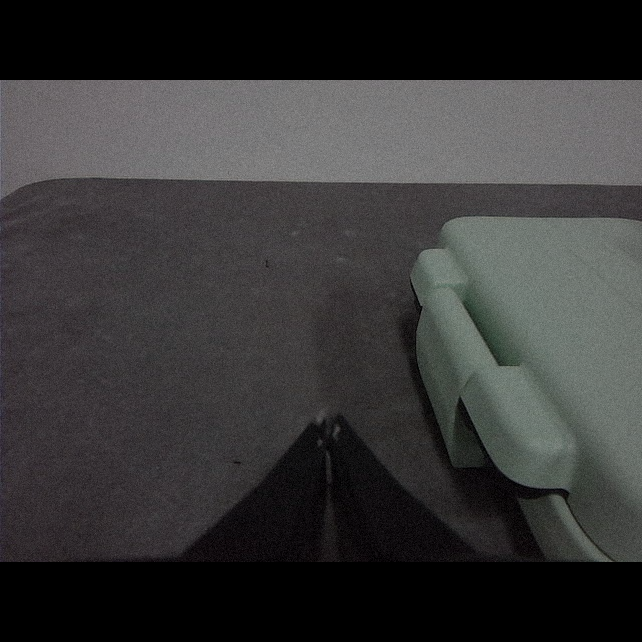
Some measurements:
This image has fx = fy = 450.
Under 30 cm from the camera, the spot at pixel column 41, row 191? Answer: nope
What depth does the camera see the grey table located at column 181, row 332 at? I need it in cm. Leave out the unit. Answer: 35.0
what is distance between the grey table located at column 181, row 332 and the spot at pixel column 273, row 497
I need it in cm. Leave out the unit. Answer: 28.9
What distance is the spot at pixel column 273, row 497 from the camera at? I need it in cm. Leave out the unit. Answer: 8.1
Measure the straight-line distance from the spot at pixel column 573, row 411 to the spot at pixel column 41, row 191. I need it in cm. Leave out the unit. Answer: 67.8
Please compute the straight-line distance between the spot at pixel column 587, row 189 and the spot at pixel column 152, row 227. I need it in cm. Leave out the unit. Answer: 61.7
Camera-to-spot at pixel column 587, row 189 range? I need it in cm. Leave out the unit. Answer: 68.6
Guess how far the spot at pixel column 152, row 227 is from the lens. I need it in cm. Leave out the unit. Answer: 51.9
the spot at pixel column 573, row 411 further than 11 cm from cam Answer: yep
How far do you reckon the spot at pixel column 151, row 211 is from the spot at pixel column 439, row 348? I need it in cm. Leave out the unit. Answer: 44.7
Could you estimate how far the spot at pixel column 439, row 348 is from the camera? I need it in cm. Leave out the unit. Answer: 24.7
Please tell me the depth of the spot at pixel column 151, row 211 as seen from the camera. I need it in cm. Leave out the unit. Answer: 56.3
